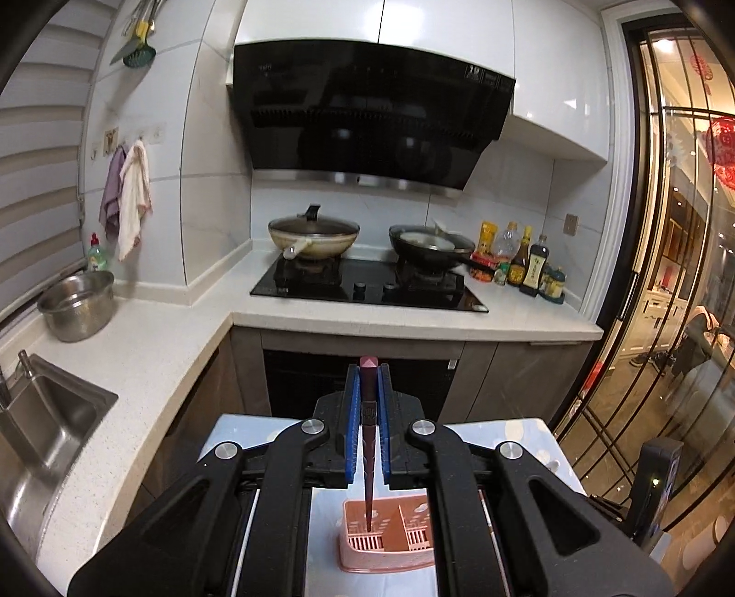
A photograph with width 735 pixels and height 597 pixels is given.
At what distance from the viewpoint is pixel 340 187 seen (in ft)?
3.732

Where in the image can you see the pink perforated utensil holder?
[391,551]

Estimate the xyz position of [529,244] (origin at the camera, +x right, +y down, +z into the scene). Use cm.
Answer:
(70.8, -23.8, 108.4)

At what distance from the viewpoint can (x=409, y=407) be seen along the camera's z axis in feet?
0.302

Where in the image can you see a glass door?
(666, 322)

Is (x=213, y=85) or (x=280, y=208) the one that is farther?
(x=280, y=208)

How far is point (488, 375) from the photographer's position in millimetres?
867

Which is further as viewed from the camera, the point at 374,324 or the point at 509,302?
the point at 509,302

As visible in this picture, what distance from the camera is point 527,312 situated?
91.6 centimetres

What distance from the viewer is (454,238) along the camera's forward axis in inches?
38.16

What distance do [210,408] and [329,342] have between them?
0.369 meters

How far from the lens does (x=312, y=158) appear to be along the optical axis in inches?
39.17

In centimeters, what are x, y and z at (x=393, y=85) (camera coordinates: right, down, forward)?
(7.7, -64.0, 67.3)

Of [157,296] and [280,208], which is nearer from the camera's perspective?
[157,296]

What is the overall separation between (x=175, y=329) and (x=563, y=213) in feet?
5.175

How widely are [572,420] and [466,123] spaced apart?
1.306 metres

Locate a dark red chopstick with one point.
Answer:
(369, 459)

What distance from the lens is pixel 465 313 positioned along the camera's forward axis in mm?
851

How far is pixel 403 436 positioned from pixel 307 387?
2.701 ft

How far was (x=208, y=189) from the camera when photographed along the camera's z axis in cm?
72.0

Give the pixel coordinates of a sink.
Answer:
(42,427)
